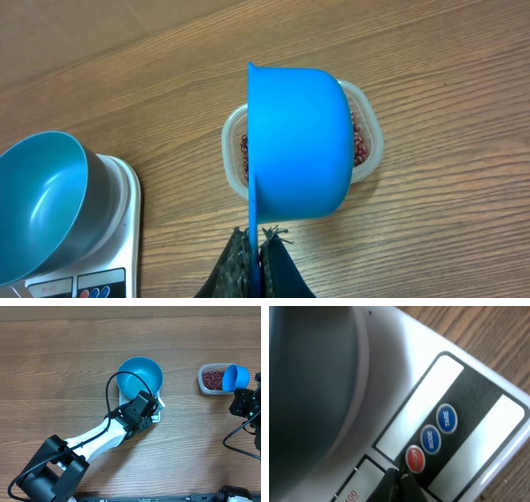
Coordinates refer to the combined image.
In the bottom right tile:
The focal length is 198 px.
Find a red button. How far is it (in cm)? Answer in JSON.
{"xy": [415, 458], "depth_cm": 11.0}
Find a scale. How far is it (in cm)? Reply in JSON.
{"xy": [507, 415], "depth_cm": 10.0}
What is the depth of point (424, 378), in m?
0.108
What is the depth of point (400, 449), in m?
0.112
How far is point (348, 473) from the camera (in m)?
0.119
